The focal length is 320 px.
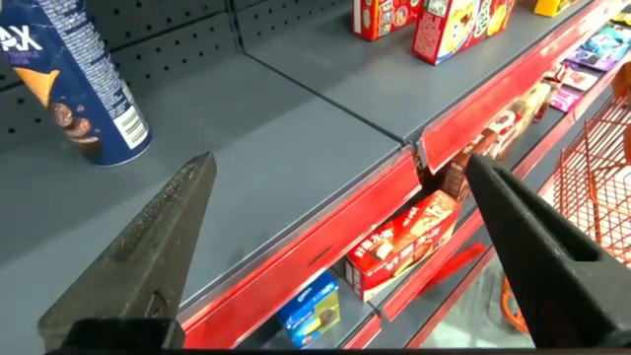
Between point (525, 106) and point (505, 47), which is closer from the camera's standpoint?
point (505, 47)

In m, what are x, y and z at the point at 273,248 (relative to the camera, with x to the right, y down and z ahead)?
(-0.029, 0.048, 0.235)

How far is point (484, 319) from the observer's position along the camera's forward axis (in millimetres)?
1043

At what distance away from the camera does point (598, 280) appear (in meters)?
0.07

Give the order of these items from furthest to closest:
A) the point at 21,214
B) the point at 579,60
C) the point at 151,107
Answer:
1. the point at 579,60
2. the point at 151,107
3. the point at 21,214

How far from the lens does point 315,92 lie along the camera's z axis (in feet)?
1.22

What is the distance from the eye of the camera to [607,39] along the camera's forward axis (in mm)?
1076

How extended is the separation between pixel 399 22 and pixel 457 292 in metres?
0.87

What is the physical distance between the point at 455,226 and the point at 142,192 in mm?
635

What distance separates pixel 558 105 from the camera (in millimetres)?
925

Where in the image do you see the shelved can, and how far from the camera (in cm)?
(84,89), 25.6 cm

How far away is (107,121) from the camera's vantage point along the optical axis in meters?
0.28

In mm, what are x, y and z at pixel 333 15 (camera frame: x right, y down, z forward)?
(31, -260, 511)

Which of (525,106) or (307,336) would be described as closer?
(307,336)

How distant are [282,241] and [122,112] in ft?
0.60

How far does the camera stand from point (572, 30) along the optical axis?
0.45m

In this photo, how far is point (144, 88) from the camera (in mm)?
389

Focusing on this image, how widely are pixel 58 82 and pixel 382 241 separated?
49.7 centimetres
